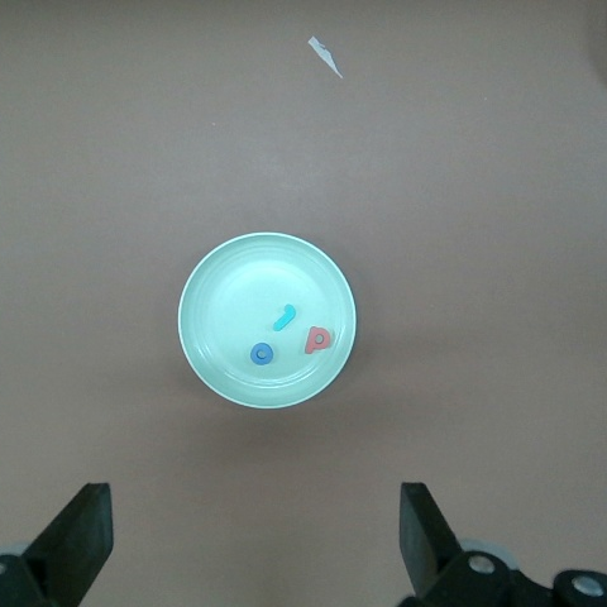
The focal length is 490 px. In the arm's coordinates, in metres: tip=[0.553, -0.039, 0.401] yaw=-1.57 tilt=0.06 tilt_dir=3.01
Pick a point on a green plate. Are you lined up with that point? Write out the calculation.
Green plate: at (267, 320)
Going straight down, the gripper lands at: (282, 311)
Gap right in the picture ~ -0.018 m
Gap up in the picture ~ -0.010 m
Picture right, in the arm's axes = (cos(yaw), sin(yaw)) = (cos(-1.57), sin(-1.57)) = (0.001, -1.000)
Picture up, in the arm's axes = (-sin(yaw), cos(yaw)) = (1.000, 0.001)
Move = gap right * picture right + gap up * picture up = -0.018 * (0.001, -1.000) + (-0.010) * (1.000, 0.001) = (-0.010, 0.018) m
Target = tip + move = (0.553, -0.039) + (-0.010, 0.018) = (0.543, -0.021) m
Distance to move = sqrt((-0.010)**2 + 0.018**2) = 0.021 m
Lined up (within 0.02 m)? 0.021 >= 0.02, so no
